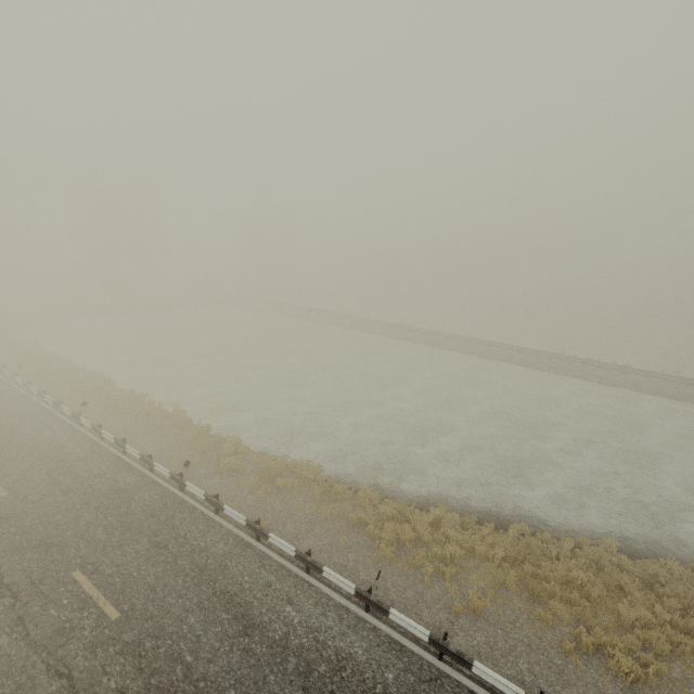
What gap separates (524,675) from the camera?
823 cm

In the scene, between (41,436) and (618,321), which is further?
(618,321)

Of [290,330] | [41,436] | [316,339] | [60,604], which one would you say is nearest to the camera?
[60,604]

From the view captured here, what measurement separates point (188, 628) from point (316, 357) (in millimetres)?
25287

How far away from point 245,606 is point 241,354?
976 inches

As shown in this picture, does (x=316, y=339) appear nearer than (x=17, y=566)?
No

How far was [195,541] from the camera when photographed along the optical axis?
35.9ft

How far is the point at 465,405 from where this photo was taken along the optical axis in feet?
79.8

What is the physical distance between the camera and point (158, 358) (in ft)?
96.2

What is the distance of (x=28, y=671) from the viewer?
744cm

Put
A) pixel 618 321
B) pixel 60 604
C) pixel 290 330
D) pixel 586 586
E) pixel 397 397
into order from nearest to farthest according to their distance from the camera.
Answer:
pixel 60 604 < pixel 586 586 < pixel 397 397 < pixel 290 330 < pixel 618 321

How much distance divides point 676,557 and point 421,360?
23311 millimetres

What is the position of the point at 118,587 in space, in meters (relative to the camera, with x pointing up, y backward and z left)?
(-6.45, -9.31, 6.13)

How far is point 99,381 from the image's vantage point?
21109 mm

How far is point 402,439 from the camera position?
19.2 meters

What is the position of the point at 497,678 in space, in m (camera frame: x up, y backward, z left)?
(-6.97, -7.30, -3.16)

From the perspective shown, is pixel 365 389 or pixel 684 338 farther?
pixel 684 338

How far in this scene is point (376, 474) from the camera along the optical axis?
1580 centimetres

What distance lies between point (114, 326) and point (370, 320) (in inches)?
1152

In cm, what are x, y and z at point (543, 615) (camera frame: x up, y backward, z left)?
(-735, -950, -539)

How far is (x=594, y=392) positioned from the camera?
28.3 m
